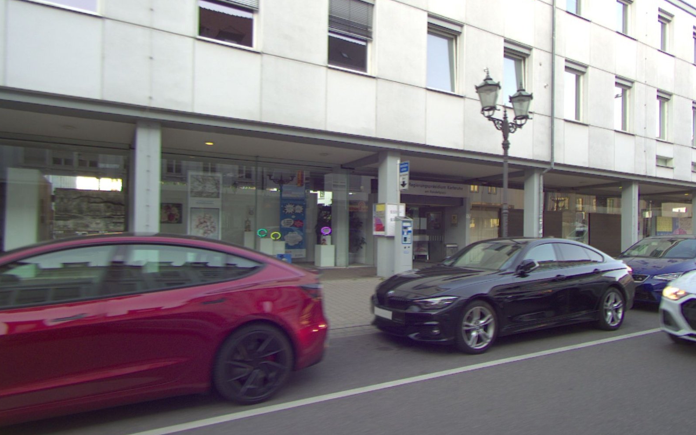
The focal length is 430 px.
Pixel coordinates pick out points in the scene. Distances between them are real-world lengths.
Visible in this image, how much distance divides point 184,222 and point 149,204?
3.08m

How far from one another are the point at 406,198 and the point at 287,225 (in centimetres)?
438

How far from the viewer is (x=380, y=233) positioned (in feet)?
40.6

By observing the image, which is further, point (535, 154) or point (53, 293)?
point (535, 154)

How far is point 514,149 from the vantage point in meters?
14.3

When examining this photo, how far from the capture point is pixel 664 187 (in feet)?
74.1

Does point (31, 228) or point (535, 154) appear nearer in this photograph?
point (31, 228)

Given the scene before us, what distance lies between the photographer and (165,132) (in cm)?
1058

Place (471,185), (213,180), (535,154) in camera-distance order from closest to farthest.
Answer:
(213,180) < (535,154) < (471,185)

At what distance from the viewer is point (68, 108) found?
864 centimetres

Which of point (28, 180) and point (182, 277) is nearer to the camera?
point (182, 277)

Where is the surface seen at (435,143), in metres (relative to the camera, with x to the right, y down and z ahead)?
(2.60, -2.09, 12.74)

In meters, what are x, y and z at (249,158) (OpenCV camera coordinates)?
(-3.13, -1.81, 13.89)

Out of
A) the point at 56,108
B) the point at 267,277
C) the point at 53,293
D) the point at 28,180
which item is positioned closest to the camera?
the point at 267,277

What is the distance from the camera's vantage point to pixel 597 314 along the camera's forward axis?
6425 mm

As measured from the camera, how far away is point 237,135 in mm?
10866

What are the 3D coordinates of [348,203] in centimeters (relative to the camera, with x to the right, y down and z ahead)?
(4, -48, 1589)

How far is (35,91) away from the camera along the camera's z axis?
8.16 metres

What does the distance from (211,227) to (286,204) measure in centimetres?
330

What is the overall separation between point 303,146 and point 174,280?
7761mm

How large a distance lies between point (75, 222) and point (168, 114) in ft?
13.6

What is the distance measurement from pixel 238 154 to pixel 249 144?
5.59ft

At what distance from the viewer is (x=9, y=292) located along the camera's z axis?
425cm
